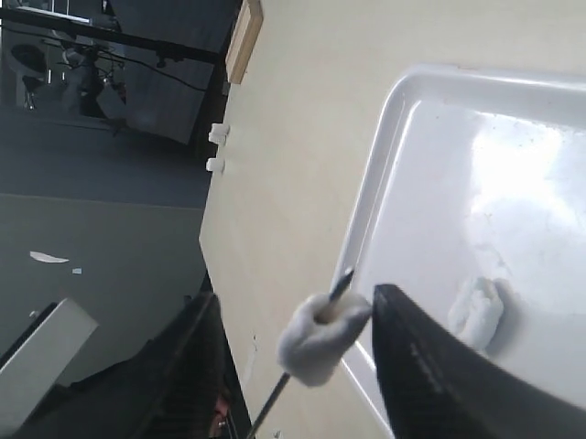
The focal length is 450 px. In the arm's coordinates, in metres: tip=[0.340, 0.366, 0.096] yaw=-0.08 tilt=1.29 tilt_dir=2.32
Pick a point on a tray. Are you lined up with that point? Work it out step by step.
Tray: pixel (472, 191)
Spot straight below the gripper: (581, 340)
Error right in the image ~ -0.039 m
Error up in the image ~ 0.069 m
Image right, in the arm's axes = (cos(yaw), sin(yaw)) = (cos(-0.08), sin(-0.08)) = (0.997, -0.080)
Image up, in the arm's axes = (-sin(yaw), cos(yaw)) = (0.080, 0.997)
Move = error right * image right + error up * image up = -0.039 * (0.997, -0.080) + 0.069 * (0.080, 0.997) = (-0.033, 0.072) m
Goal = tip + move = (0.340, 0.366) + (-0.033, 0.072) = (0.307, 0.438) m
Distance to move = sqrt((-0.033)**2 + 0.072**2) = 0.079 m
Lined up (within 0.02 m)? 0.079 >= 0.02, so no
